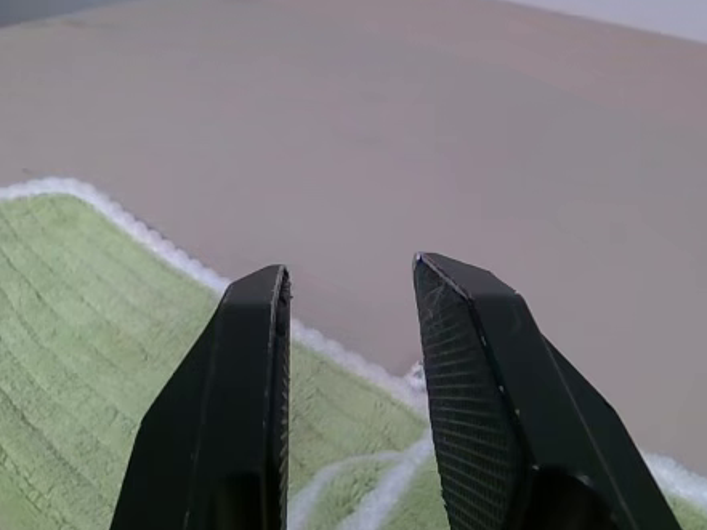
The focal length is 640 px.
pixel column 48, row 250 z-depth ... 11 in
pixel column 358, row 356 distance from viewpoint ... 9 in
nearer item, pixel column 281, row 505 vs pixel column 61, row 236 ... Pixel column 281, row 505
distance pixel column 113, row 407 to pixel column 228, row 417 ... 6 in
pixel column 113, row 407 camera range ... 8 in
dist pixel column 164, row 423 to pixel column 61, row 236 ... 10 in
